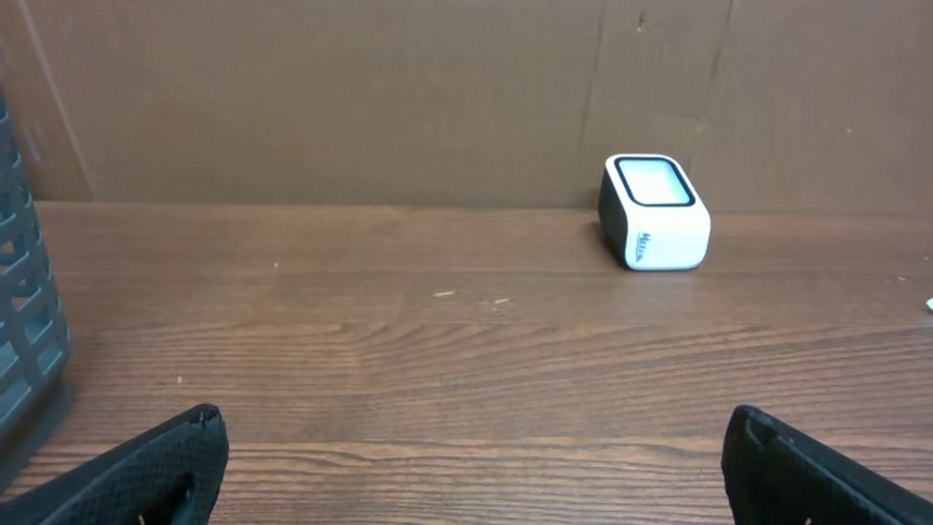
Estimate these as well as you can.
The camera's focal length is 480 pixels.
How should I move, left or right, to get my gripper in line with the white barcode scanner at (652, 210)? right
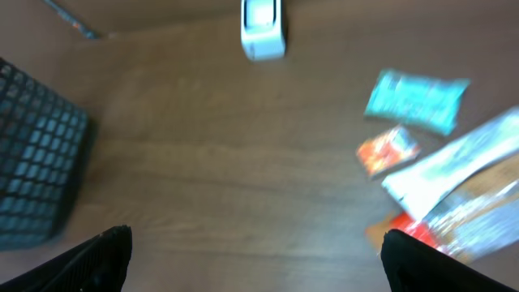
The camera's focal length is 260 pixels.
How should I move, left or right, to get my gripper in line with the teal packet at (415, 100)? right
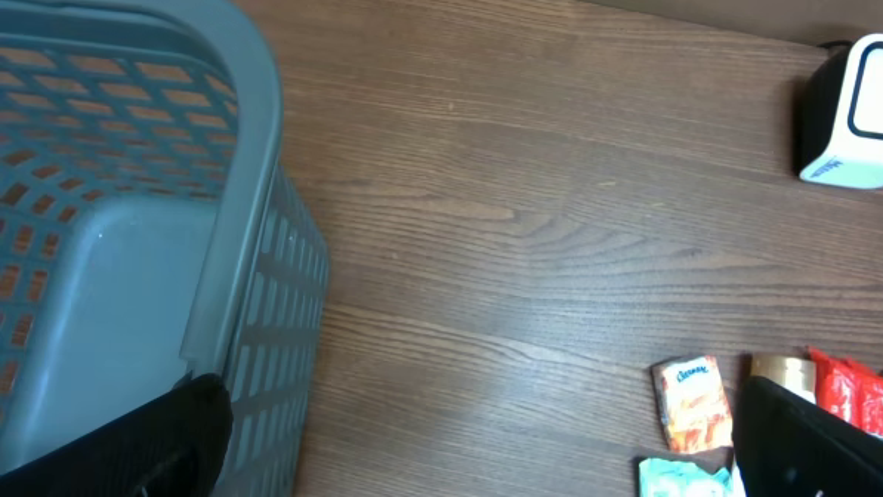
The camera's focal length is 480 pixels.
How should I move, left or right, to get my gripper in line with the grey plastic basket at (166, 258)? left
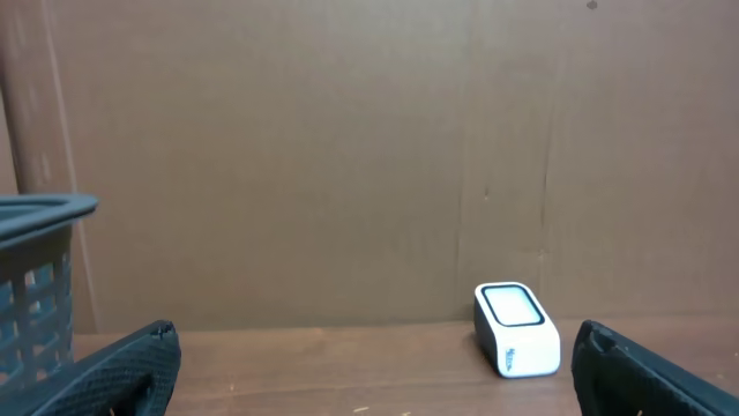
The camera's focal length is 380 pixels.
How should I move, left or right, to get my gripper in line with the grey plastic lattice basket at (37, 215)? left
